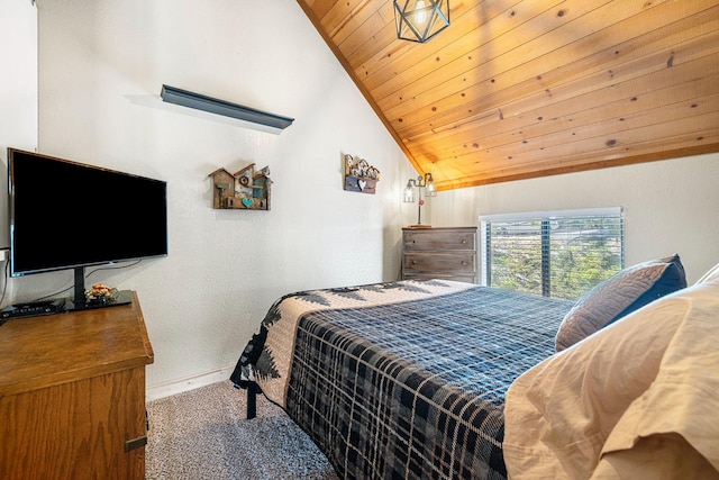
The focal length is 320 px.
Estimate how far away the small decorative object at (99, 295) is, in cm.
151.6
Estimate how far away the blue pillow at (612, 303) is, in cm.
87.4
